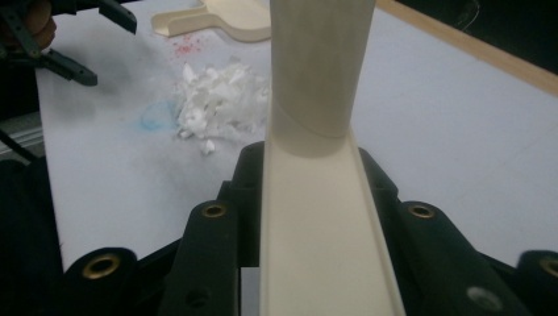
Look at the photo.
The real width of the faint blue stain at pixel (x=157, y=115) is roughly 1.2 inches.
